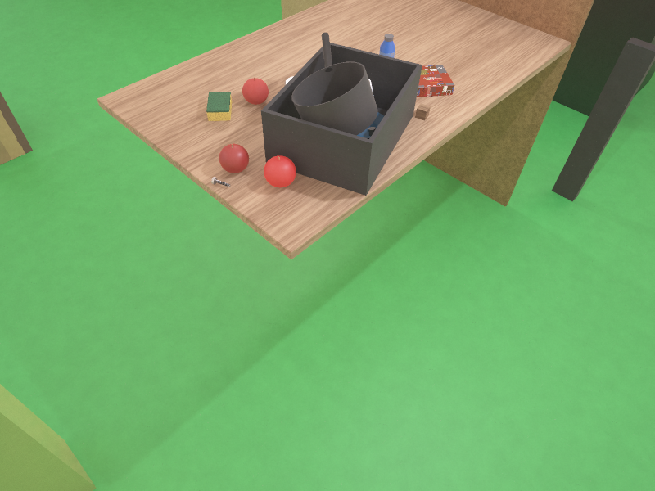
(1) Does the sponge seen at x=219, y=106 fall at a range of less than 80 cm from the camera? True or false?
Solution: False.
(2) I'd like the distance from the camera to the cube seen at x=422, y=111. (in centimetres) Digits only.
Solution: 148
(3) Estimate depth: the pot seen at x=332, y=86. (in centimetres) Digits only.
Solution: 133
(4) 90 cm — is the box seen at x=435, y=82 closer than that to the camera? True or false?
Solution: False.
(5) Estimate depth: the point at x=455, y=254. (in centimetres) Digits only.
Solution: 229
